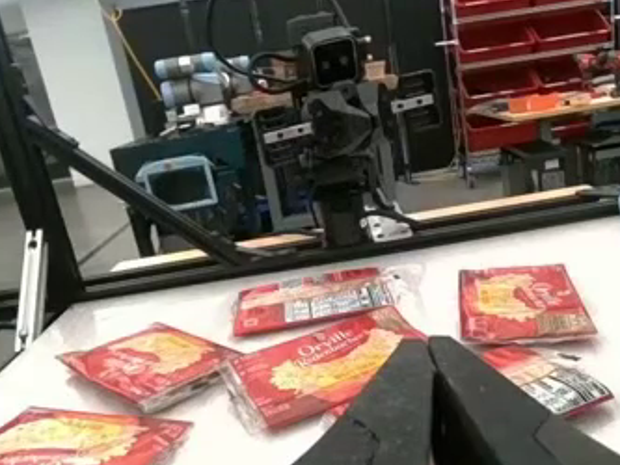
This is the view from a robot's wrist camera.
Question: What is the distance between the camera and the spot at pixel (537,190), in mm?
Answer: Around 2740 mm.

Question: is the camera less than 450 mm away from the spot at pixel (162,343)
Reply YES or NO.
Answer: NO.

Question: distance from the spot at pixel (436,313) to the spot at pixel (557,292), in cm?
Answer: Somewhere around 10.9 cm.

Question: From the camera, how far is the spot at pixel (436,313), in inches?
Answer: Approximately 21.5 in.

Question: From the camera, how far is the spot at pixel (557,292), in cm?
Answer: Approximately 51.4 cm.

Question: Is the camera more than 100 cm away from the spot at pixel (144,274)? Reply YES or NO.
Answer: NO.

